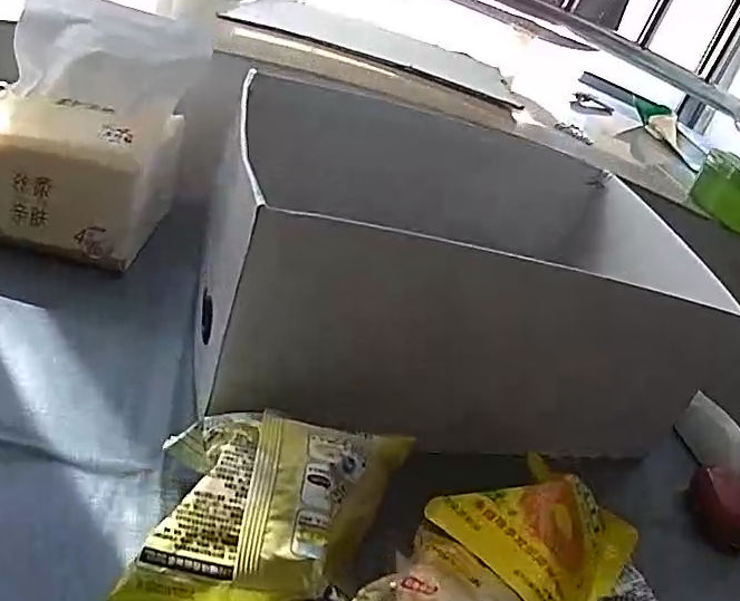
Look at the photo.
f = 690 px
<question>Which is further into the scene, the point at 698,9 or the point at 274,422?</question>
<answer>the point at 698,9</answer>
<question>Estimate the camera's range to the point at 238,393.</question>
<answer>296 mm</answer>
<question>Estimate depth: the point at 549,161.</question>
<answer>503 mm</answer>
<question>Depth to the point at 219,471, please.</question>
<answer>224 mm</answer>
